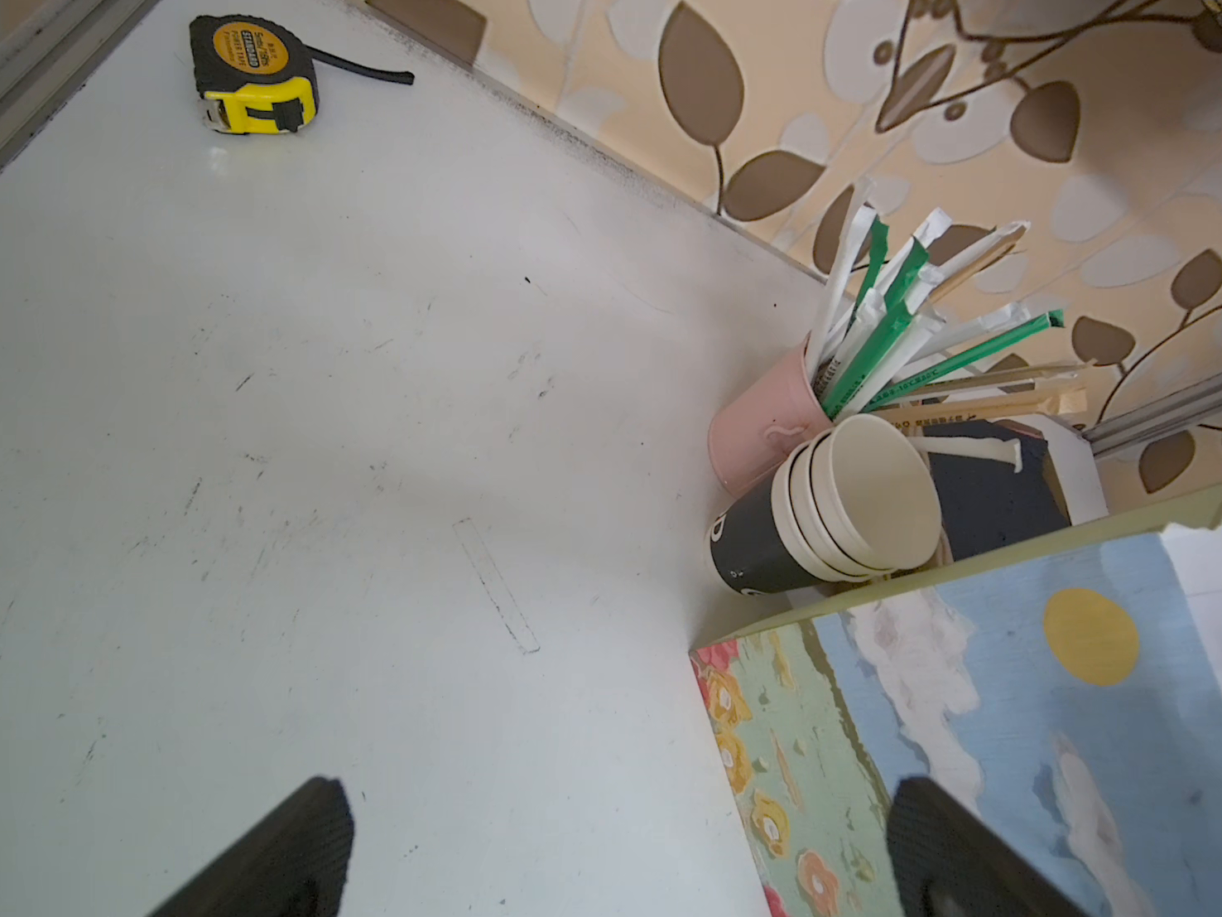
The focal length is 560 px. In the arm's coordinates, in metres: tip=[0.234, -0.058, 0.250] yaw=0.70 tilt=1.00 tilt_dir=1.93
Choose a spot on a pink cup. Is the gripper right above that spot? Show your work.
Pink cup: pixel (771, 420)
Going straight down, the gripper lands at: (406, 789)
Offset right in the image ≈ 0.199 m
Offset up in the image ≈ 0.218 m
Image right, in the arm's axes = (cos(yaw), sin(yaw)) = (cos(0.70), sin(0.70)) = (0.765, 0.644)
Image up, in the arm's axes = (-sin(yaw), cos(yaw)) = (-0.644, 0.765)
Move = offset right · image right + offset up · image up = 0.199 · (0.765, 0.644) + 0.218 · (-0.644, 0.765) = (0.012, 0.295) m
Target = tip + move = (0.234, -0.058) + (0.012, 0.295) = (0.246, 0.237) m
Distance to move = √(0.012² + 0.295²) = 0.295 m
Lined up (within 0.02 m)? 0.295 ≥ 0.02, so no
